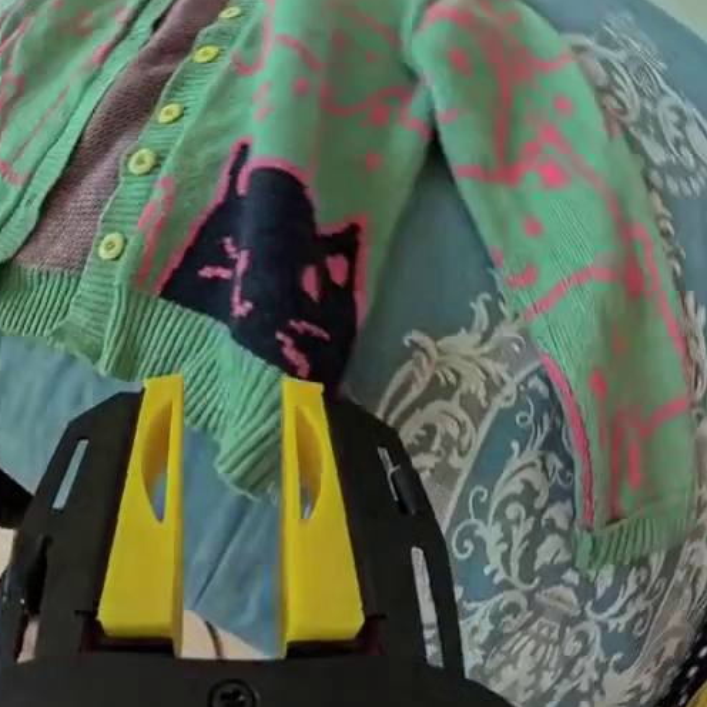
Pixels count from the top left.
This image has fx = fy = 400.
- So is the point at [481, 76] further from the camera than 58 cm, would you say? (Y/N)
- N.
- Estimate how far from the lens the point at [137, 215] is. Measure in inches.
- Roughly 11.8 in.
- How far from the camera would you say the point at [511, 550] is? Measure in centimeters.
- Roughly 26.3 cm.
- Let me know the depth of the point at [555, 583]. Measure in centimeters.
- Roughly 25.9 cm.
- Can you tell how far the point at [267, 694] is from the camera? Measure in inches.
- Roughly 1.6 in.
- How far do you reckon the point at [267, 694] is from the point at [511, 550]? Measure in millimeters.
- Roughly 272 mm.
